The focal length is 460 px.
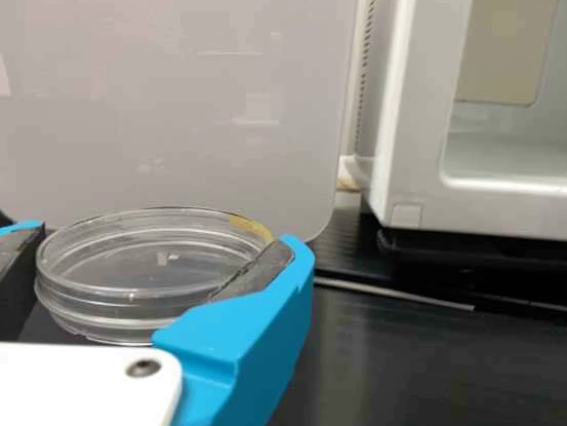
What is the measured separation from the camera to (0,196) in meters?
0.36

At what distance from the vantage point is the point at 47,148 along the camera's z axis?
13.75 inches

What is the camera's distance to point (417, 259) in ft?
1.00

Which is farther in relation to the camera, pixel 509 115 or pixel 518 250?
pixel 509 115

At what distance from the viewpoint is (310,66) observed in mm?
304

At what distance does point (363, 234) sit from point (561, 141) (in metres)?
0.27

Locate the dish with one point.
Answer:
[113,295]

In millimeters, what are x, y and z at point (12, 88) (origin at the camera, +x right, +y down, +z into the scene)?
(-195, -90, 336)

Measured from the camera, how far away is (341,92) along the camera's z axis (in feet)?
1.00

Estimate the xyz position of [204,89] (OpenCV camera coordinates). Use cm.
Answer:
(-5.5, -8.6, 32.2)

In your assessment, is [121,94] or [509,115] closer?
[121,94]

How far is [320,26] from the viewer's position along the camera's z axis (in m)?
0.29

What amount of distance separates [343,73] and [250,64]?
6.3 cm

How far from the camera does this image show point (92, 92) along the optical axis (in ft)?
1.09

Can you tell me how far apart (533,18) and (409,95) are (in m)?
0.28

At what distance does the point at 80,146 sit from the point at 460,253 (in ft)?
0.92

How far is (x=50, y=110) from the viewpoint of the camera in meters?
0.34

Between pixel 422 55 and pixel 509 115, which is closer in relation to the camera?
pixel 422 55
